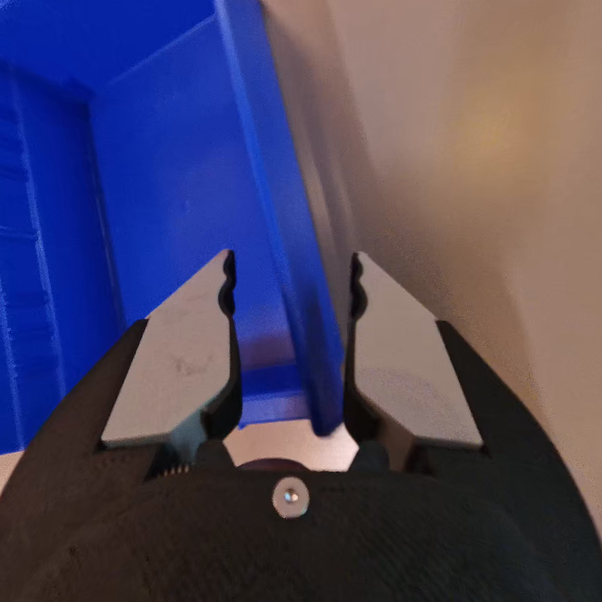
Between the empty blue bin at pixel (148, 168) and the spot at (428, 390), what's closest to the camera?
The spot at (428, 390)
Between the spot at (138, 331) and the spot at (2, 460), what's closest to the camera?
The spot at (138, 331)
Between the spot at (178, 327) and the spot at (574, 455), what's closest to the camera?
The spot at (178, 327)
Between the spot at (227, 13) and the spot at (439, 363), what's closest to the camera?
The spot at (439, 363)
